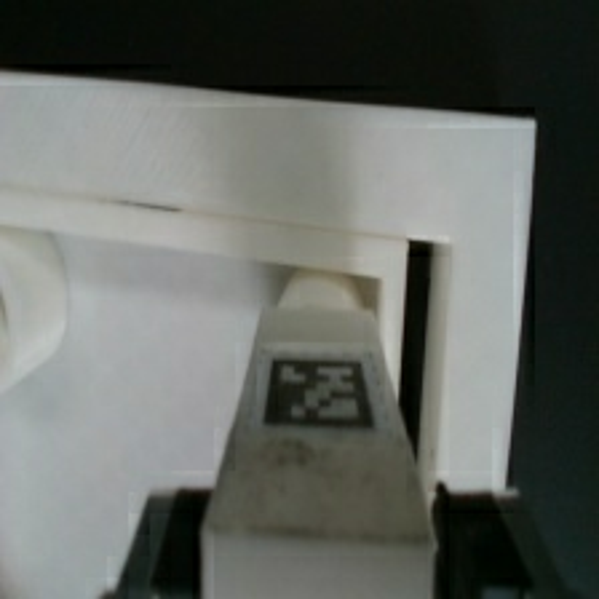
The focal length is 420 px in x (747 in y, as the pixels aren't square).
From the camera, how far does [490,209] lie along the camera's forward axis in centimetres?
11.5

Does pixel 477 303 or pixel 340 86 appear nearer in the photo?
pixel 477 303

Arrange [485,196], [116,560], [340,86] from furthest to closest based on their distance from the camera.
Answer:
[116,560] → [340,86] → [485,196]

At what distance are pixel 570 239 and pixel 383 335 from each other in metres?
0.068

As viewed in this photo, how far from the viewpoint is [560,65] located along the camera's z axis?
133 millimetres

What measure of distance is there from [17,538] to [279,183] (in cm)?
14.4

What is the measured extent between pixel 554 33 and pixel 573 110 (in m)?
0.015

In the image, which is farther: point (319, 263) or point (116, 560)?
point (116, 560)

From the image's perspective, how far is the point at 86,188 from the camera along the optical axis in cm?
12.8

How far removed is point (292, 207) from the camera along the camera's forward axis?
0.398 feet

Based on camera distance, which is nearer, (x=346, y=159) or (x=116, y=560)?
(x=346, y=159)

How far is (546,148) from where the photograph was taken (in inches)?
5.36

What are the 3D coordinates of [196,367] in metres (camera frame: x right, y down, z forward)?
(-0.040, 0.015, 0.157)

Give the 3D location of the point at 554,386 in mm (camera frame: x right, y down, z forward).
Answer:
(85, 18, 144)

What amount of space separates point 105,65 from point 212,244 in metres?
0.060

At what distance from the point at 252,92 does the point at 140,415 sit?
0.081 m

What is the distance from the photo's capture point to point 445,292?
0.394 ft

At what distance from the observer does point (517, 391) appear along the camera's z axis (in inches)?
5.74

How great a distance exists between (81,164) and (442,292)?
0.108 metres

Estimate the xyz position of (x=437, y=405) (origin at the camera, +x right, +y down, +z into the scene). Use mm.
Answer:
(39, 18, 124)

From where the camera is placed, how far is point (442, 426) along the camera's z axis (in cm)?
12.4

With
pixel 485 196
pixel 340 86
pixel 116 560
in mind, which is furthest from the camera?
pixel 116 560

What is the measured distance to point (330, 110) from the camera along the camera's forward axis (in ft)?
0.383
